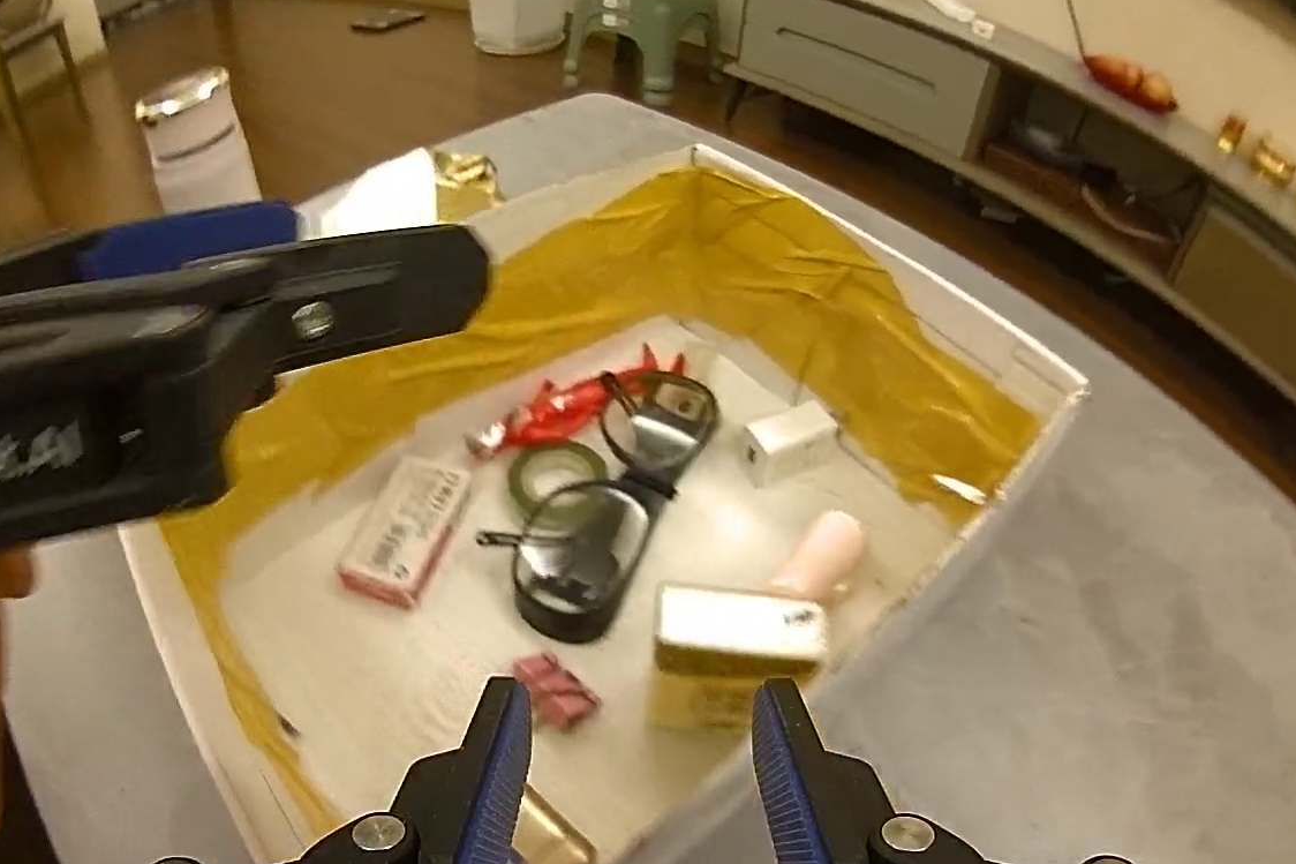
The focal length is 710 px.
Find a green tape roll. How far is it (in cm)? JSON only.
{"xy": [562, 459], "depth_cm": 33.3}
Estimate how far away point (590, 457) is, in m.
0.331
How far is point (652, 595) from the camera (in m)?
0.306
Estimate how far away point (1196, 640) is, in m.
0.296
